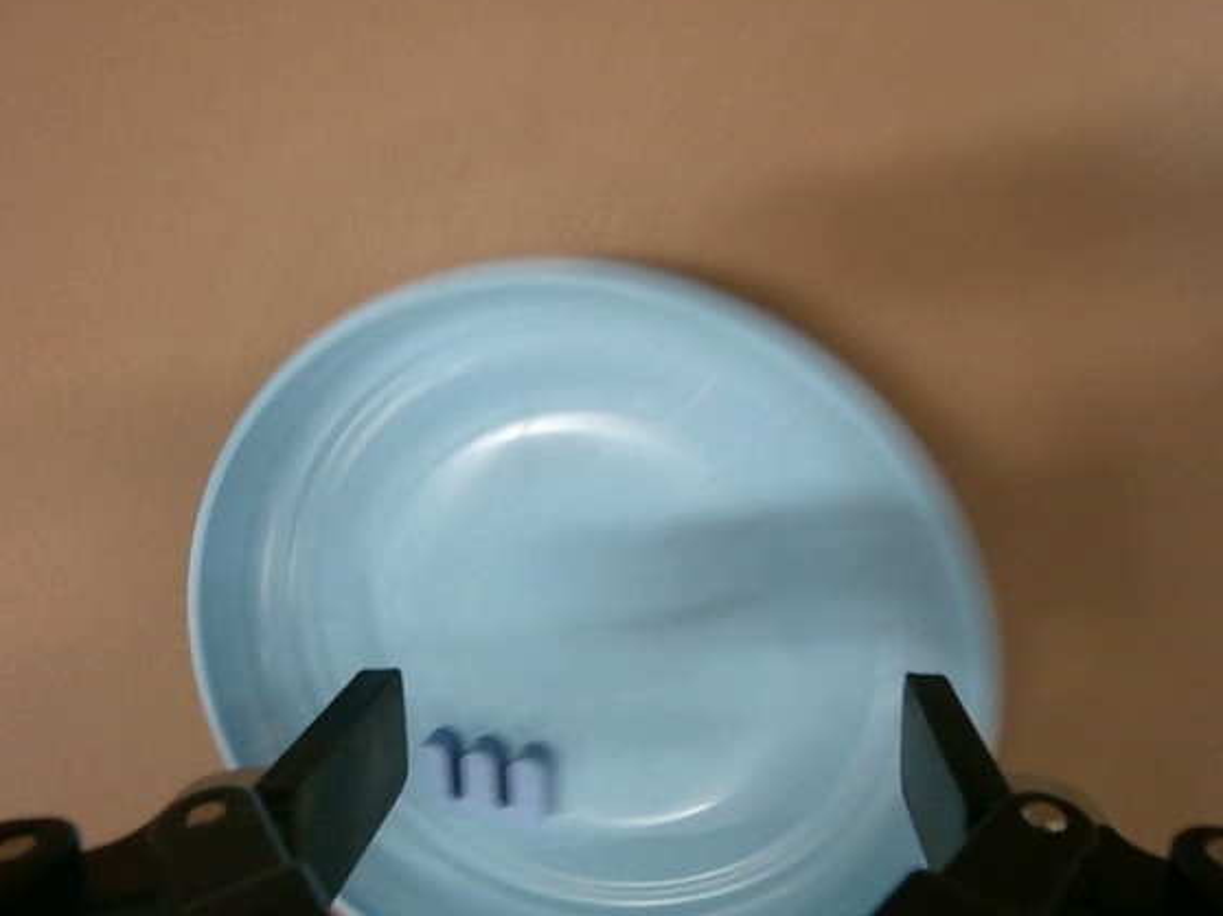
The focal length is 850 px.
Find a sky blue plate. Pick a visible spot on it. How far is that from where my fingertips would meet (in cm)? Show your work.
Where the fingertips would meet: at (652, 720), depth ≈ 16.4 cm
Sky blue plate: at (612, 456), depth ≈ 21.1 cm
Ahead = object depth - fingertip depth = 21.1 - 16.4 = 4.7 cm
Right of the fingertips ≈ -1.3 cm
Down from the fingertips ≈ -4.8 cm
Total distance = sqrt(ahead^2 + right^2 + down^2) = sqrt(4.7^2 + (-1.3)^2 + (-4.8)^2) = 6.8 cm
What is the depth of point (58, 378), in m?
0.23
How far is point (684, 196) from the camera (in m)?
0.20
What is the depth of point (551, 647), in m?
0.22
